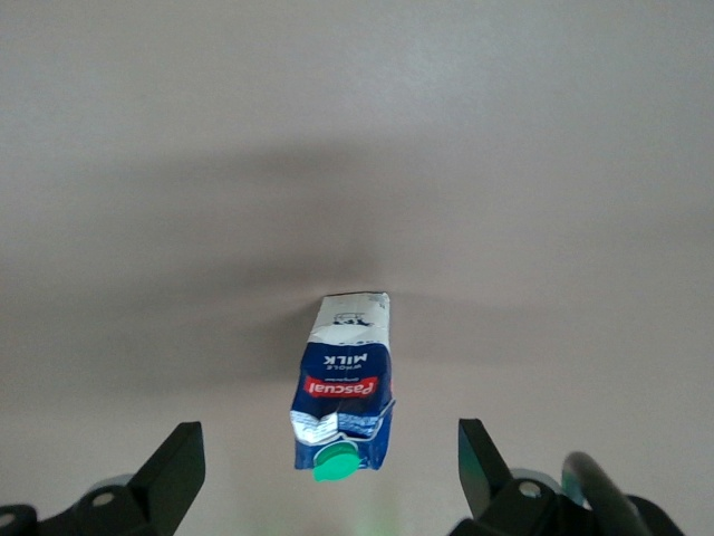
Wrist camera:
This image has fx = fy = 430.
**Question:** Are the gripper fingertips closer than 35 cm to the milk located at 344,385?
(a) No
(b) Yes
**Answer:** (b)

